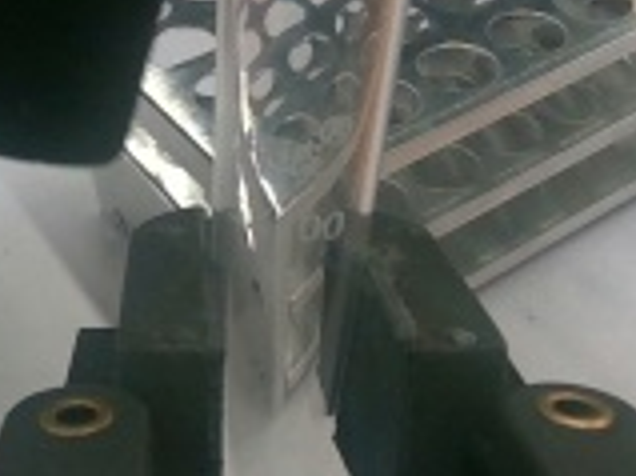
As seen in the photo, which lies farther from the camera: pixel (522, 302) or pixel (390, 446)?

Pixel (522, 302), it's more distant.

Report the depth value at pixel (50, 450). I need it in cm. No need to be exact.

The depth is 7 centimeters.

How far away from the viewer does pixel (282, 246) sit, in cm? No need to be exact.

Somewhere near 8 centimeters.

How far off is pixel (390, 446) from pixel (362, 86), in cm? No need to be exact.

approx 3 centimeters

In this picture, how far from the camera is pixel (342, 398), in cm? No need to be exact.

Depth: 9 centimeters.

